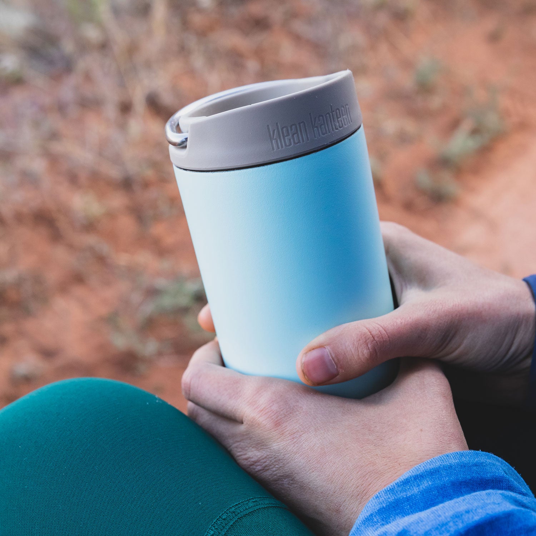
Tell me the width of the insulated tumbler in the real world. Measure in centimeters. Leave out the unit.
7.8
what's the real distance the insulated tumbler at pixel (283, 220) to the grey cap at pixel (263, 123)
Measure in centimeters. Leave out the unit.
4.0
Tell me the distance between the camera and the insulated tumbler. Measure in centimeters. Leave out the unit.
31.5
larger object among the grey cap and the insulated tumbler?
insulated tumbler
